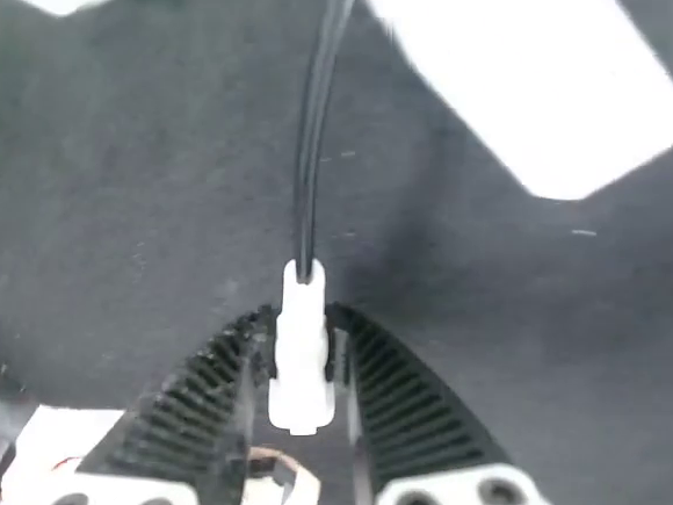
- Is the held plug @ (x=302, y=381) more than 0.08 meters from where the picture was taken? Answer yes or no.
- Yes.
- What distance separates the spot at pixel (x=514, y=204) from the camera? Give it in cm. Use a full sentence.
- The camera is separated from the spot at pixel (x=514, y=204) by 12.5 centimeters.
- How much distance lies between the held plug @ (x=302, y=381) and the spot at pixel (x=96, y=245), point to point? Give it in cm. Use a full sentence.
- Measured point to point, the held plug @ (x=302, y=381) and the spot at pixel (x=96, y=245) are 7.3 centimeters apart.
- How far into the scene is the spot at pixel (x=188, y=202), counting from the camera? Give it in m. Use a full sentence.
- The range from the camera to the spot at pixel (x=188, y=202) is 0.137 meters.
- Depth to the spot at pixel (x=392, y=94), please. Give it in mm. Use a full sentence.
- The spot at pixel (x=392, y=94) appears at a camera distance of 113 millimeters.
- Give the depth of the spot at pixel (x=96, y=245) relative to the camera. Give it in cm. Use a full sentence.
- The spot at pixel (x=96, y=245) sits 14.9 centimeters from the camera.
